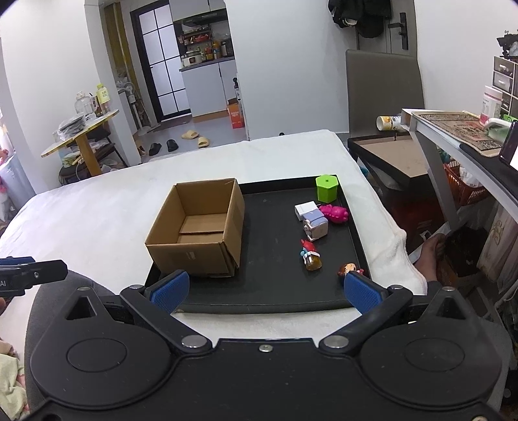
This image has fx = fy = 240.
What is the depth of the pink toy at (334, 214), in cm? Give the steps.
Physical span: about 5.9 cm
Edge pixels: (320, 211), (348, 217)
Span in pixels = sqrt((348 - 320)^2 + (217 - 211)^2) = 29 px
Depth = focal length * physical span / span in pixels = 240 * 5.9 / 29 = 48.8 cm
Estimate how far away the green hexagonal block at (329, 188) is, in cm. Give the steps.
Physical span: about 4.6 cm
Edge pixels: (317, 188), (337, 188)
Span in pixels = 337 - 317 = 20 px
Depth = focal length * physical span / span in pixels = 240 * 4.6 / 20 = 55.2 cm
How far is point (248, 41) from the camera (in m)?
1.368
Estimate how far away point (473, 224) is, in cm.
59.0
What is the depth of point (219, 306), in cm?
35.5
